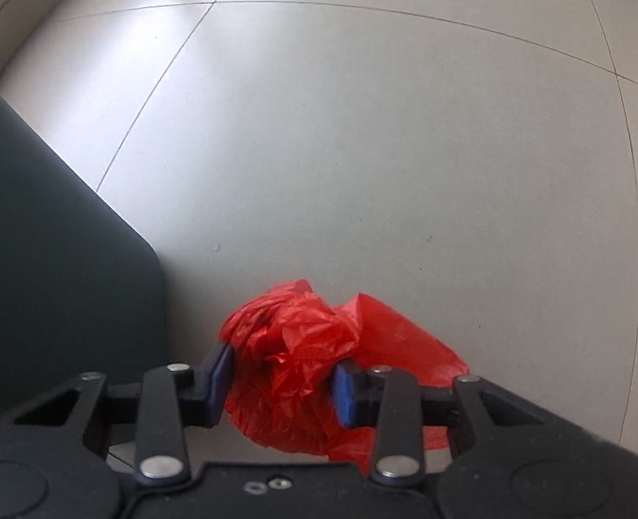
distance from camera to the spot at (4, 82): 20.4 inches
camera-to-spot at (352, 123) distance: 14.5 inches
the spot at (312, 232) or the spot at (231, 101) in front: The spot at (312, 232)
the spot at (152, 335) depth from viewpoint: 11.9 inches
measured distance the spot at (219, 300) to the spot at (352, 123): 8.0 inches
